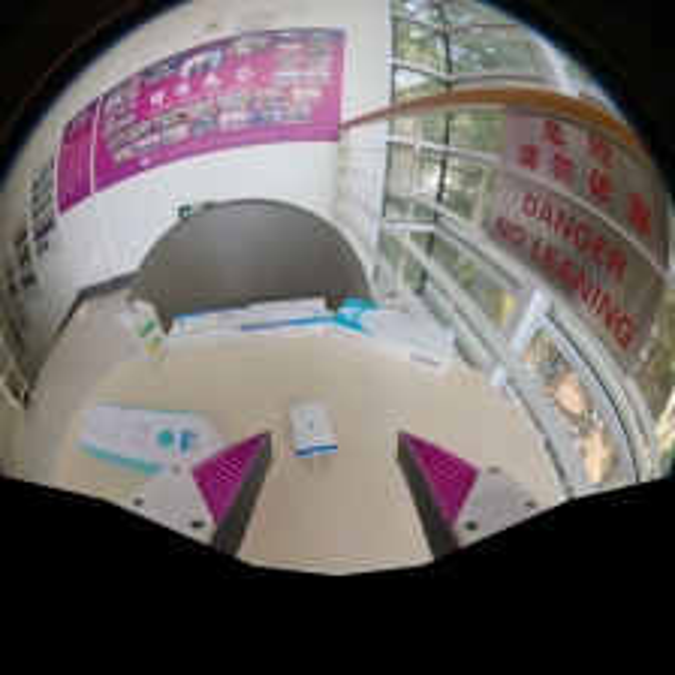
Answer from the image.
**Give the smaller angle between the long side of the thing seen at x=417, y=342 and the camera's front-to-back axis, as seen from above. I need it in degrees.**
69

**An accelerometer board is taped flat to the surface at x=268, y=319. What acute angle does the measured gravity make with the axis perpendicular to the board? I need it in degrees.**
1

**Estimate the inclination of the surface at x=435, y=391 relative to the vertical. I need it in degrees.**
90

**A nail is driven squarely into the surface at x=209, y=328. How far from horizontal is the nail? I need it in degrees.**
88

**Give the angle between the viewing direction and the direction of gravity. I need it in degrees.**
48

